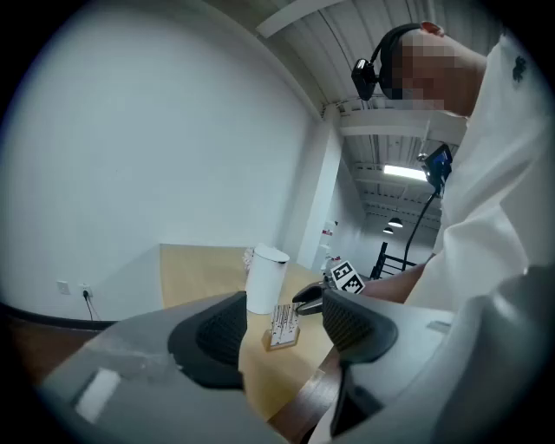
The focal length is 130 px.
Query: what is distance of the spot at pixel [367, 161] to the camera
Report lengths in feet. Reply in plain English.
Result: 7.9 ft or so.
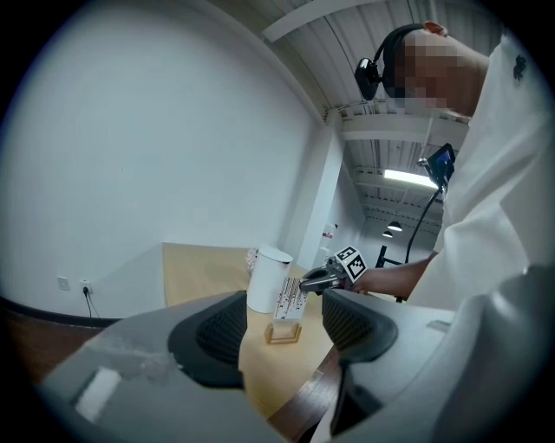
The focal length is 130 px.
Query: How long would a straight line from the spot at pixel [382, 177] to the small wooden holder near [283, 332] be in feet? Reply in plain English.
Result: Best guess: 11.6 ft.
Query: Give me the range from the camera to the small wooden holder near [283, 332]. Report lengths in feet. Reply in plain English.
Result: Roughly 1.1 ft.
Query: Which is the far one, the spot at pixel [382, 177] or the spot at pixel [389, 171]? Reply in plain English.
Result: It's the spot at pixel [382, 177].
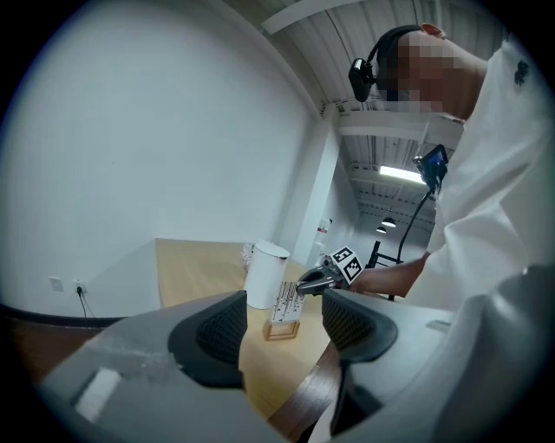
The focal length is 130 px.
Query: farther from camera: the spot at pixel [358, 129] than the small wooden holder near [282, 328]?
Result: Yep.
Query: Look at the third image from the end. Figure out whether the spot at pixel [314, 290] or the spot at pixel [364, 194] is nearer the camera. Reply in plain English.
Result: The nearer one is the spot at pixel [314, 290].
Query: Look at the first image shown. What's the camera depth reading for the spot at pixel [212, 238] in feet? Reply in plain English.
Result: It's roughly 2.9 ft from the lens.
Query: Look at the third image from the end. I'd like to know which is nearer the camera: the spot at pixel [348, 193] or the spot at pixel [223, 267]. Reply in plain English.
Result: the spot at pixel [223, 267]
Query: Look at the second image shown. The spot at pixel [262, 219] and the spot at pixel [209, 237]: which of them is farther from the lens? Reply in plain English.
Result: The spot at pixel [262, 219], I'd say.
